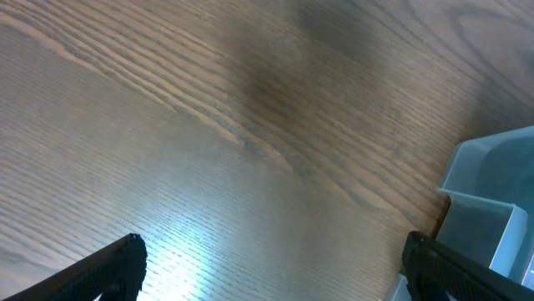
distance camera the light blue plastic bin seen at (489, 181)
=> 251 millimeters
